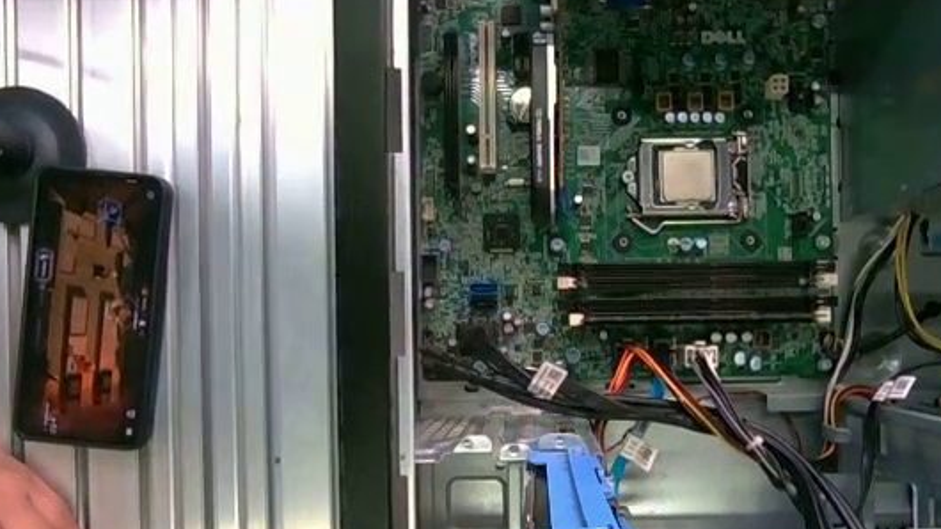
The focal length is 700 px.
From this photo, how wide is the phone located at column 100, row 222, in inches? Answer: 3.3 inches
What's the camera's distance to the phone located at column 100, row 222, in inches? Answer: 16.4 inches
I'm curious how long the phone located at column 100, row 222 is. Give it in inches. Answer: 6.5 inches
